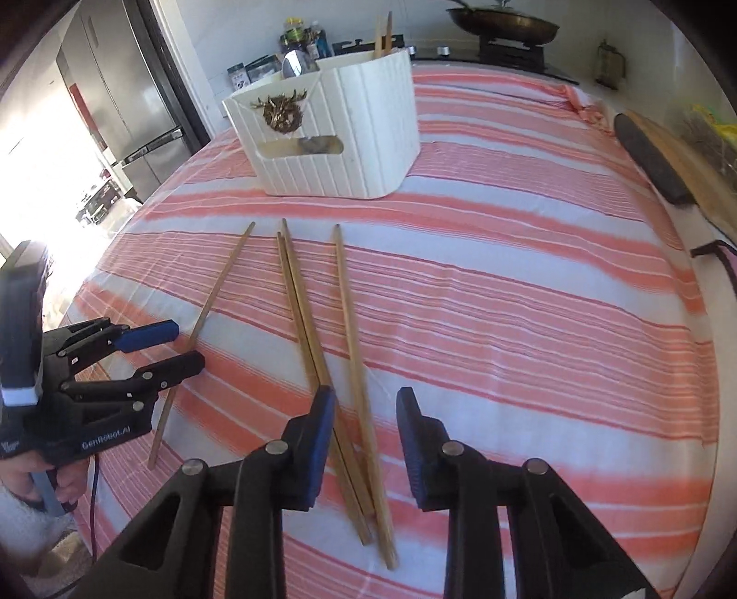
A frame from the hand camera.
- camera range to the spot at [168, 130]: 0.681 m
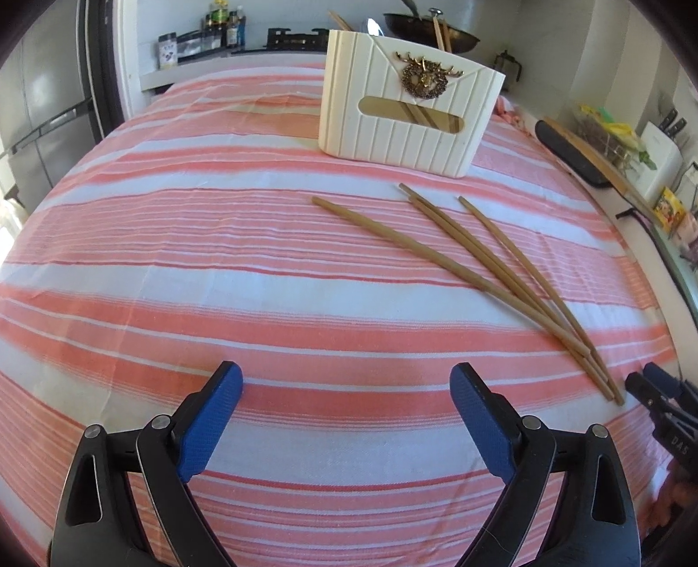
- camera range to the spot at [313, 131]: 0.276 m
